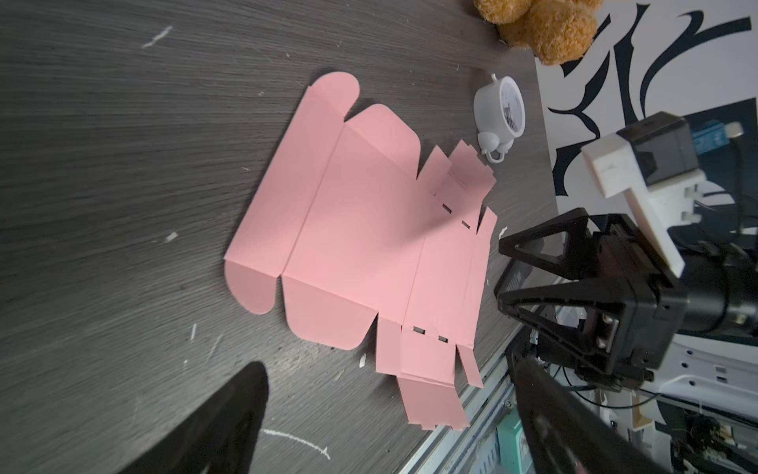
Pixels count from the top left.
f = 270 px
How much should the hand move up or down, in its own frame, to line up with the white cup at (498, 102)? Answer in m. 0.065 metres up
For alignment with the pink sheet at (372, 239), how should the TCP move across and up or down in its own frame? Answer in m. 0.013 metres to the left, then 0.042 metres down
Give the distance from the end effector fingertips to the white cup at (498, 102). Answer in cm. about 38.7 centimetres
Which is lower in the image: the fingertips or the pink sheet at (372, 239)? the fingertips
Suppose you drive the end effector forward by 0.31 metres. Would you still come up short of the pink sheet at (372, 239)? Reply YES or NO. NO
